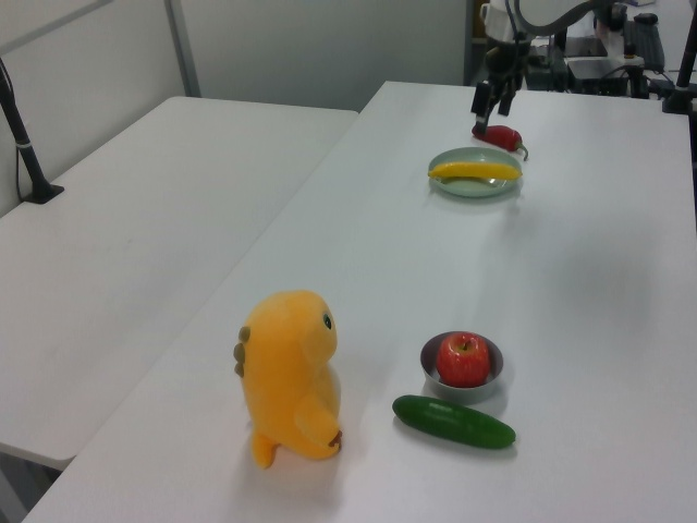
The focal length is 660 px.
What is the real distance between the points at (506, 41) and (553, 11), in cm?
16.2
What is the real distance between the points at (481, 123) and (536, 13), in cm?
26.6
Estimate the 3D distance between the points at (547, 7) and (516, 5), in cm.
5.2
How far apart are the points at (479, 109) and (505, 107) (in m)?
0.119
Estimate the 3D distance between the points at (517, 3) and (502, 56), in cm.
15.6
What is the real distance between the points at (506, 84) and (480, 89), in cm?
5.8
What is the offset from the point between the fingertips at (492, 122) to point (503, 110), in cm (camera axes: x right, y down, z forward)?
2.6, -2.8, 2.2
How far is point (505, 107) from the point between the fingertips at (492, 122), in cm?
4.6
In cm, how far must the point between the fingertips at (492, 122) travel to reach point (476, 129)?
5.7
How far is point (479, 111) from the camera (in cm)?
118.6
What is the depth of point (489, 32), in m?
1.138
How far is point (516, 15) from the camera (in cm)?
101.0
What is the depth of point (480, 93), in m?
1.171
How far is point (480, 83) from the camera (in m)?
1.166
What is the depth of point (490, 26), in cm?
113.1
